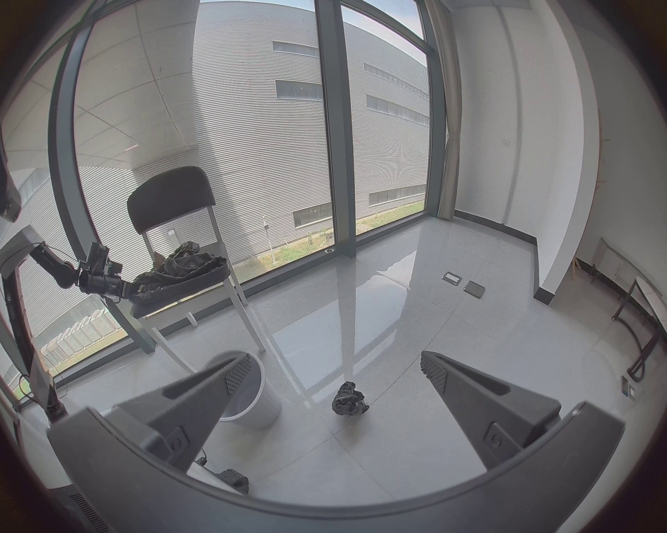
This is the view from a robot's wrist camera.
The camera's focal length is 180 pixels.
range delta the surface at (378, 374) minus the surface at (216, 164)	-4 in.
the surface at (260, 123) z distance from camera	31 in.
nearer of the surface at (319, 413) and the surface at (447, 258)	The surface at (319, 413).
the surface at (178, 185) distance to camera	23 in.
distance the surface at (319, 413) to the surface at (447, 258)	54 in.
